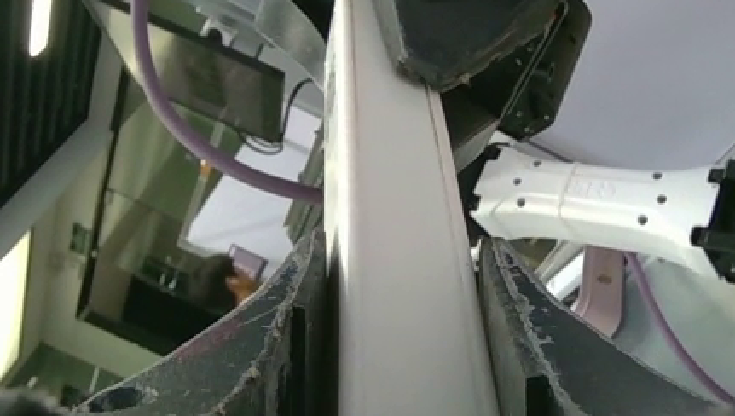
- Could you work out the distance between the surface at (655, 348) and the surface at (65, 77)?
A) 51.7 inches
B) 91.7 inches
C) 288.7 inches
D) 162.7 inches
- D) 162.7 inches
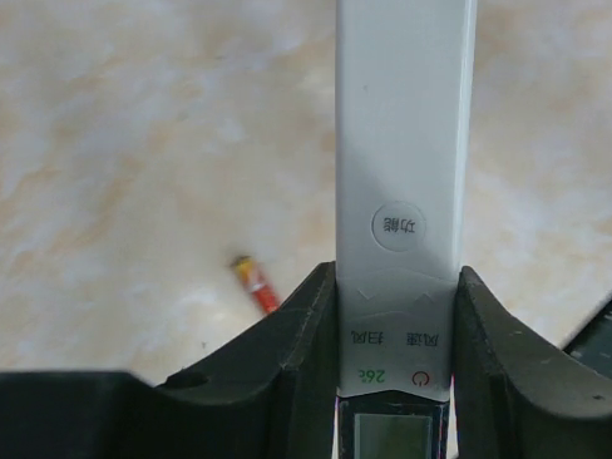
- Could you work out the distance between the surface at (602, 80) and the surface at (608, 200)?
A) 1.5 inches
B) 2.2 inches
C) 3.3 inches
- C) 3.3 inches
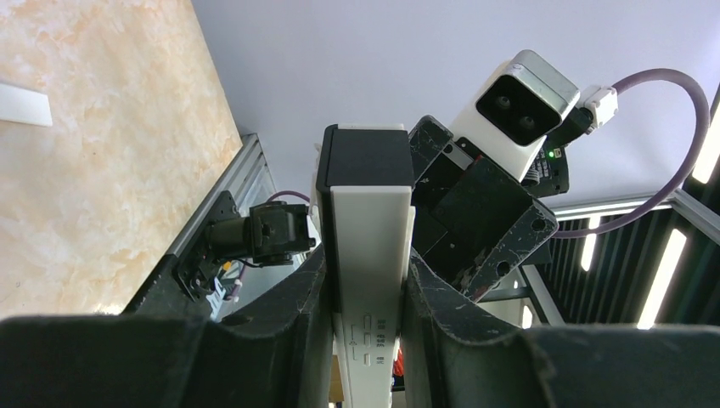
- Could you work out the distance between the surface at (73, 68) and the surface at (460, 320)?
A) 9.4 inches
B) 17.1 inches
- B) 17.1 inches
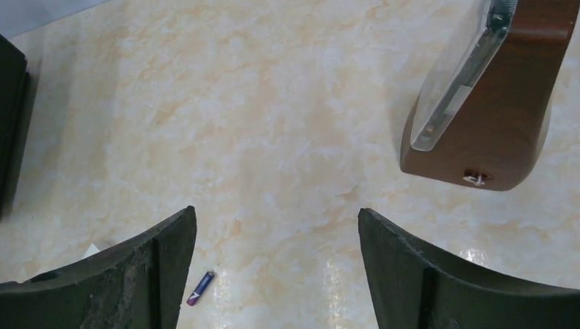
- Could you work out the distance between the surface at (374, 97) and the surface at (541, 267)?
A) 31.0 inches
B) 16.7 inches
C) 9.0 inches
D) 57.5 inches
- C) 9.0 inches
